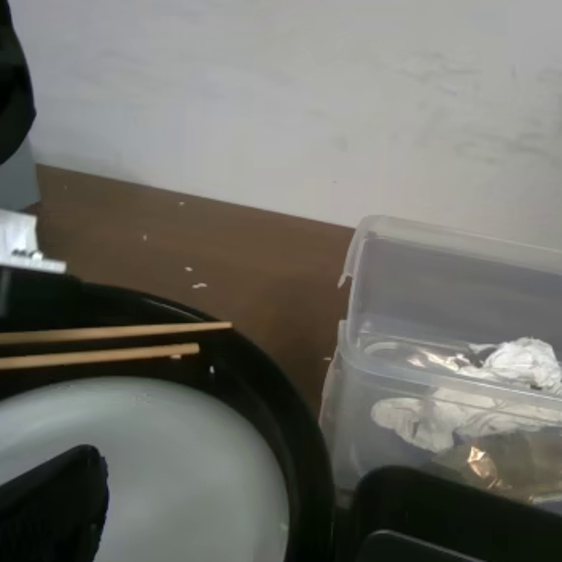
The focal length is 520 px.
The chopstick at (70, 335) right of the gripper? (Y/N)
=> N
how far forward must the claw go to be level with the chopstick at (70, 335)
=> roughly 9.0 inches
